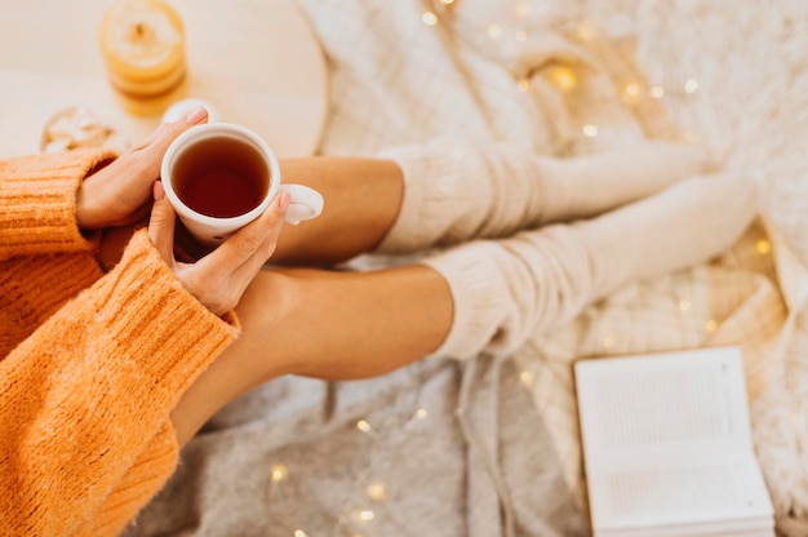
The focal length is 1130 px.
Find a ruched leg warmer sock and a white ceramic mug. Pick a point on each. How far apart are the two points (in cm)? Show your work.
Ruched leg warmer sock: at (585, 262), depth ≈ 115.1 cm
White ceramic mug: at (204, 152), depth ≈ 85.8 cm
Offset in the image plane ≈ 34.5 cm
Depth offset = 115.1 - 85.8 = 29.3 cm
Total distance = √(offset in the image plane² + depth offset²) = √(34.5² + 29.3²) = 45.3 cm
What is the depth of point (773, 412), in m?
1.172
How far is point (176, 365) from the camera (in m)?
0.891
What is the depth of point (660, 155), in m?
1.274
